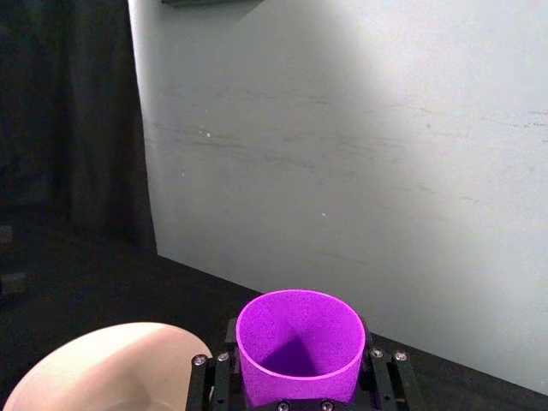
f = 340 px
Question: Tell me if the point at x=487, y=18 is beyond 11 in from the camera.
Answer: yes

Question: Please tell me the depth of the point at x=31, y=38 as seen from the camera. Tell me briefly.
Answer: 29.1 in from the camera.

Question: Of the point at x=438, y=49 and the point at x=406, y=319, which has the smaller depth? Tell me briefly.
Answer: The point at x=438, y=49 is in front.

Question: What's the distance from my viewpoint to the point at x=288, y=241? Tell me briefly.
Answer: It's about 32.2 in away.

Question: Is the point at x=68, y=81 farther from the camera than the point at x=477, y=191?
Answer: yes

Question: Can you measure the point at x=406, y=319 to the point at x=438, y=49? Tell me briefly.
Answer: Around 21.2 in.

